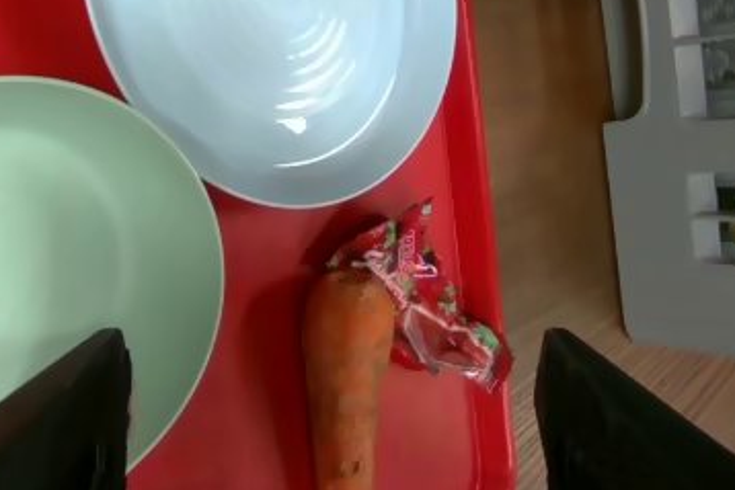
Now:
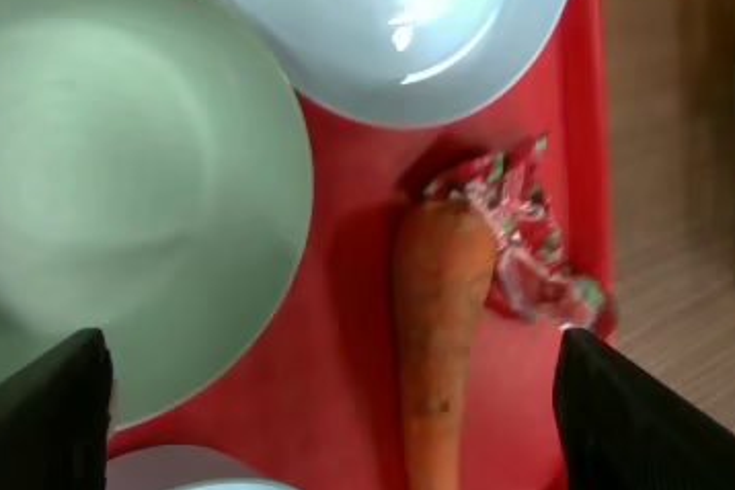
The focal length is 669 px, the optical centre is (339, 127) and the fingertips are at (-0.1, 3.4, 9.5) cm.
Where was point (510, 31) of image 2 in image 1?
[399, 112]
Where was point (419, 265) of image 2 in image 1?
[327, 334]
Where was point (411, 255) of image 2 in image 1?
[319, 325]
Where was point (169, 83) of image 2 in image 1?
[85, 180]
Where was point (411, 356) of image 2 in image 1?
[323, 421]
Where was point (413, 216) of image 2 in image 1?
[319, 288]
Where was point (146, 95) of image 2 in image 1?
[63, 193]
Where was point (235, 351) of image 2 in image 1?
[157, 434]
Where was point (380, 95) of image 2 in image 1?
[284, 178]
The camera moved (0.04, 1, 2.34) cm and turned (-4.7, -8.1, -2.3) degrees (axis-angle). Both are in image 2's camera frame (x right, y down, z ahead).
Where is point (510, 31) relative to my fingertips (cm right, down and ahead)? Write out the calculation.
Match in image 1: (399, 112)
Lens distortion: small
With the camera's turn undone = (399, 112) rotated by (4.7, 8.1, 2.3) degrees = (499, 60)
Shift in y = 60 − 31 = 29 px
Pixels from centre = 60 − 127 = -67 px
Depth = (focal length × move down − pixels from centre × move ahead) / shift = (669 × 1 − (-67) × 2.34) / 29 = (669 − (-156.78)) / 29 = 825.78 / 29 = 28.5 cm
Right of the camera = (x − centre x) × depth / focal length = (510 − 339) × 28.5 / 669 = 7.3 cm
Down from the camera = (y − centre y) × depth / focal length = (31 − 127) × 28.5 / 669 = -4.1 cm
Offset = (right, down, depth) − fingertips = (7.3, -4.1, 28.5) − (-0.1, 3.4, 9.5) = (7.4, -7.5, 19.0) cm
Would closing now pinch that exact spot? no
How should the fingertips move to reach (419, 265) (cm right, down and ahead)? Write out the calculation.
Match in image 1: (327, 334)
Lens distortion: small
With the camera's turn undone = (327, 334) rotated by (4.7, 8.1, 2.3) degrees = (414, 278)
Shift in y = 278 − 265 = 13 px
Pixels from centre = 278 − 127 = 151 px
Depth = (focal length × move down − pixels from centre × move ahead) / shift = (669 × 1 − 151 × 2.34) / 13 = (669 − 353.34) / 13 = 315.66 / 13 = 24.3 cm
Right of the camera = (x − centre x) × depth / focal length = (419 − 339) × 24.3 / 669 = 2.9 cm
Down from the camera = (y − centre y) × depth / focal length = (265 − 127) × 24.3 / 669 = 5.0 cm
Offset = (right, down, depth) − fingertips = (2.9, 5.0, 24.3) − (-0.1, 3.4, 9.5) = (3.0, 1.6, 14.8) cm
Would closing now pinch that exact spot? no
